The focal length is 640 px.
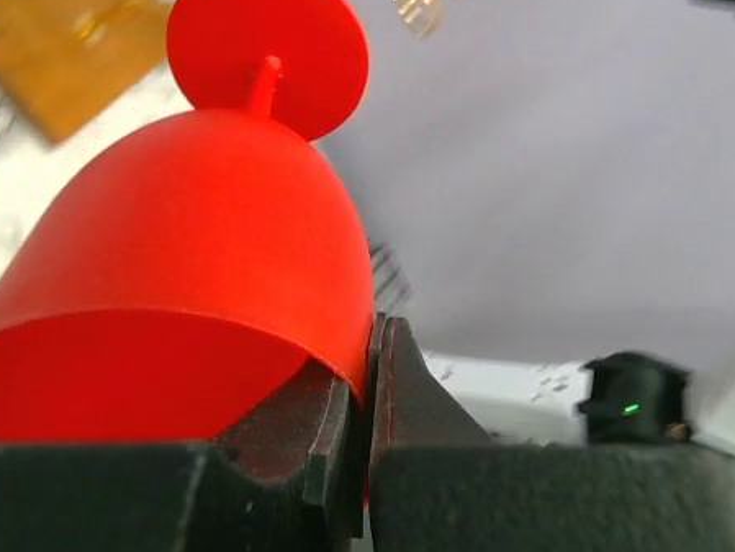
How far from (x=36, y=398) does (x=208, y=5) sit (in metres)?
0.147

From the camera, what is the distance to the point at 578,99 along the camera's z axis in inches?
28.19

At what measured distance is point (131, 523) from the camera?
0.106ft

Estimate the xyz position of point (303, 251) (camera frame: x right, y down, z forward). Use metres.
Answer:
(-0.012, -0.005, 0.119)

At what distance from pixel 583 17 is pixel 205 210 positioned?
672 mm

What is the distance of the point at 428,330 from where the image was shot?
0.986m

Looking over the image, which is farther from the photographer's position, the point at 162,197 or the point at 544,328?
the point at 544,328

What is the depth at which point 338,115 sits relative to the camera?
247mm

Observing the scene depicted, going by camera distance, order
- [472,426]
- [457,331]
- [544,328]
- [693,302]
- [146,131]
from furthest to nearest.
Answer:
[457,331]
[544,328]
[693,302]
[146,131]
[472,426]

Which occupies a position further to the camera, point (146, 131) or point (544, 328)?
point (544, 328)

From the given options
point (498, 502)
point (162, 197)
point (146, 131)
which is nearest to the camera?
point (498, 502)

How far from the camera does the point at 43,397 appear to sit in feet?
0.441

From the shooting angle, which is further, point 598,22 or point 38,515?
point 598,22

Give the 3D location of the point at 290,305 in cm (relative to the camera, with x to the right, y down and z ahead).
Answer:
(-1.3, 0.5, 10.8)

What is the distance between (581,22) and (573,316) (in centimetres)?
38.2

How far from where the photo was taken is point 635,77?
0.676 metres

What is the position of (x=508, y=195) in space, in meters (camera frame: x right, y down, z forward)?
(0.182, -0.103, 0.816)

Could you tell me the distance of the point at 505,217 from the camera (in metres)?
0.833

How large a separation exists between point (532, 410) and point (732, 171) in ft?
1.212

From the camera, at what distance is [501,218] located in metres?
0.836

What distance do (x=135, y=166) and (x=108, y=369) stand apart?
0.145 ft

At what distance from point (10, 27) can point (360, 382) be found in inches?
21.90

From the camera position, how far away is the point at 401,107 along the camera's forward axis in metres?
0.824
